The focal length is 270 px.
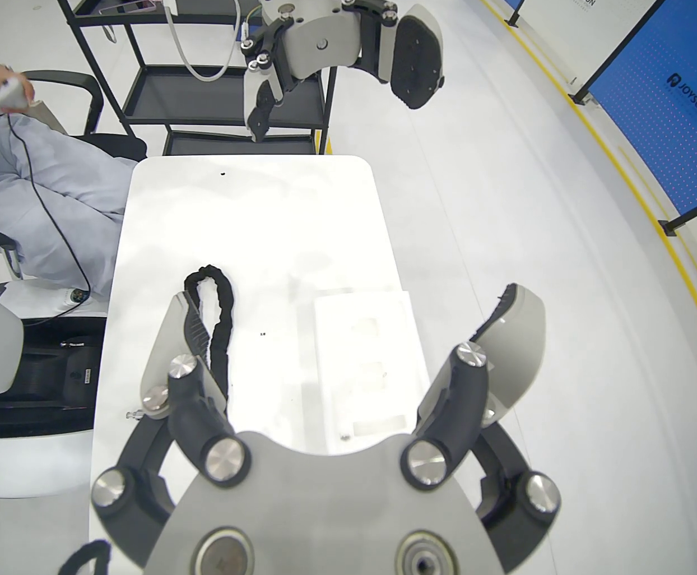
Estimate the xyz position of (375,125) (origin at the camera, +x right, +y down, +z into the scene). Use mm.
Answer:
(160, -993, 1572)

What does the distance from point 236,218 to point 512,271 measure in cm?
135.0

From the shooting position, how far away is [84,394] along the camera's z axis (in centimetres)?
68.0

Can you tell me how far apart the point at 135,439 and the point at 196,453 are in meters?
0.03

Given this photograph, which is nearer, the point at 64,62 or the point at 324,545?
the point at 324,545

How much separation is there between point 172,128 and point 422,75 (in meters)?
1.60

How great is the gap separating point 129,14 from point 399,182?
4.041 feet

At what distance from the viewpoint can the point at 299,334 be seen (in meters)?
0.54

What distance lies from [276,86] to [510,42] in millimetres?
3511

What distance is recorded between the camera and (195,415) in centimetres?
6.9

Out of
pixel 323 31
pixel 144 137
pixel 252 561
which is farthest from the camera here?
pixel 144 137

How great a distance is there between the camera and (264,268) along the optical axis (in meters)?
0.56

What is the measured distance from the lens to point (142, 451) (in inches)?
2.76

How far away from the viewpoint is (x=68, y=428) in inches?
23.19

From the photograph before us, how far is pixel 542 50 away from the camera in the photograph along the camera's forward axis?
229.7 centimetres

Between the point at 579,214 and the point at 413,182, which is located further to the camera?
the point at 579,214

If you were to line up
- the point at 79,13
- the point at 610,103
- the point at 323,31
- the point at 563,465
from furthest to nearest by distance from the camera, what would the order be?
1. the point at 610,103
2. the point at 563,465
3. the point at 79,13
4. the point at 323,31

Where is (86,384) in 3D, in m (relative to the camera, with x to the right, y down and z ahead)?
(-0.733, 0.273, 0.687)

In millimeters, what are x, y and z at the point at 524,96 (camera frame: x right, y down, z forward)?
(1421, -1541, 2009)

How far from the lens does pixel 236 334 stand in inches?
20.08

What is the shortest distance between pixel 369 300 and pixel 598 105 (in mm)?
3004

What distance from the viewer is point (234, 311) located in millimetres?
523

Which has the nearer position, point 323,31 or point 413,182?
point 323,31
